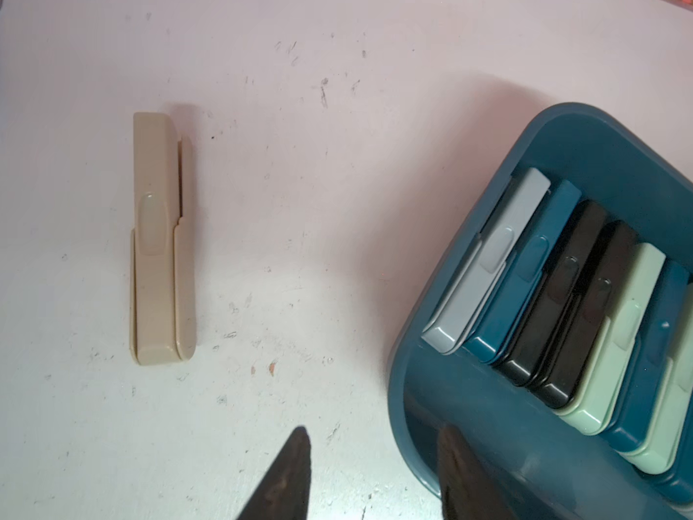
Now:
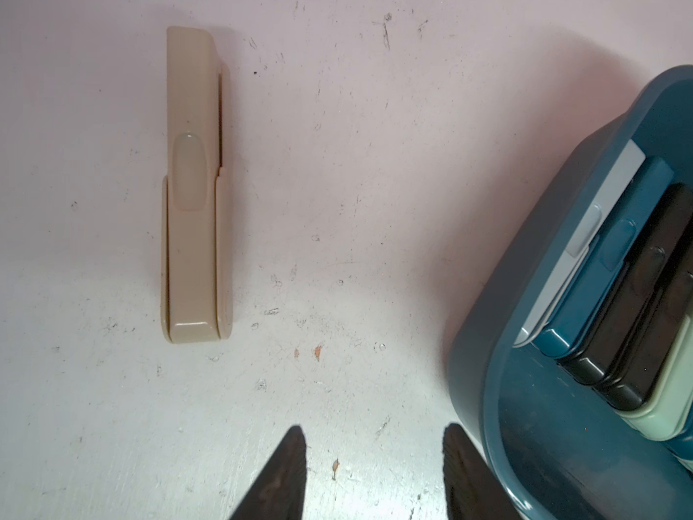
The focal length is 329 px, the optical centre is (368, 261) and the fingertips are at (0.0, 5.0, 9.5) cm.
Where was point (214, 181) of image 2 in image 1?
[173, 230]
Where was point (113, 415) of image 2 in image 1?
[95, 431]
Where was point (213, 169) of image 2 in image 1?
[173, 220]
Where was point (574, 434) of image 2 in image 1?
[515, 433]
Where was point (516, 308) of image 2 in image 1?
[431, 318]
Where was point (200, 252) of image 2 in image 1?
[160, 288]
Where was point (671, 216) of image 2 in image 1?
[582, 229]
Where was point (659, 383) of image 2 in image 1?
[583, 380]
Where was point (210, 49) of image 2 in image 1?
[167, 127]
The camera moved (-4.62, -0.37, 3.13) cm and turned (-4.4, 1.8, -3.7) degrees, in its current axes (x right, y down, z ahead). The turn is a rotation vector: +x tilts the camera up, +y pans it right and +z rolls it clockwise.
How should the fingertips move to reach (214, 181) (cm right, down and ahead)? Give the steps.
In image 1: (173, 230)
Lens distortion: small
Corrected for the turn = (173, 230) rotated by (4.4, -1.8, 3.7) degrees = (160, 190)
Disparity in x = 160 - 214 = -54 px
Pixels from centre = 160 - 368 = -208 px
Depth = (focal length * move right - pixels from centre * move ahead) / disparity = (329 * (-4.62) - (-208) * 3.13) / (-54) = (-1519.98 - (-651.04)) / (-54) = -868.94 / (-54) = 16.1 cm
Right of the camera ~ -7.5 cm
Down from the camera ~ -3.7 cm
Offset = (right, down, depth) - fingertips = (-7.5, -3.7, 16.1) - (0.0, 5.0, 9.5) = (-7.5, -8.7, 6.6) cm
If I closed now, would that point be between the fingertips? no
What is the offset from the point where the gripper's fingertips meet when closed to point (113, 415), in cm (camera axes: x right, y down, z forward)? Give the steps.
In image 1: (95, 431)
Lens distortion: small
Corrected for the turn = (95, 431) rotated by (4.4, -1.8, 3.7) degrees = (77, 386)
Disparity in x = 77 - 113 = -36 px
Pixels from centre = 77 - 368 = -291 px
Depth = (focal length * move right - pixels from centre * move ahead) / disparity = (329 * (-4.62) - (-291) * 3.13) / (-36) = (-1519.98 - (-910.83)) / (-36) = -609.15 / (-36) = 16.9 cm
Right of the camera ~ -13.1 cm
Down from the camera ~ 7.4 cm
Offset = (right, down, depth) - fingertips = (-13.1, 7.4, 16.9) - (0.0, 5.0, 9.5) = (-13.1, 2.4, 7.4) cm
If I closed now, would that point be between the fingertips? no
